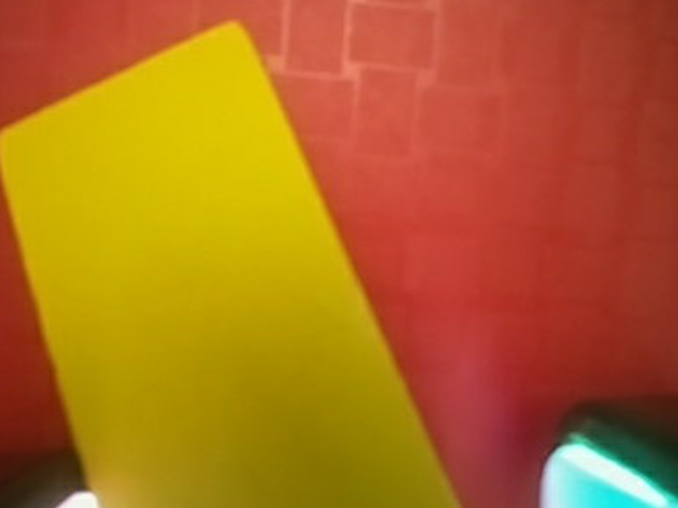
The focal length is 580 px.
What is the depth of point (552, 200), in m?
0.077
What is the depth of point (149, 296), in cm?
6.8
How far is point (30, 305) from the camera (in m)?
0.075
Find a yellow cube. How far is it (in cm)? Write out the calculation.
Position in the image: (251, 382)
Endpoints: (84, 468), (382, 336)
Apparent span = √((382 − 84)² + (468 − 336)²) = 326 px
Real span ≈ 3.9 cm
Depth = focal length × real span ÷ apparent span = 580 × 3.9 ÷ 326 = 6.9 cm
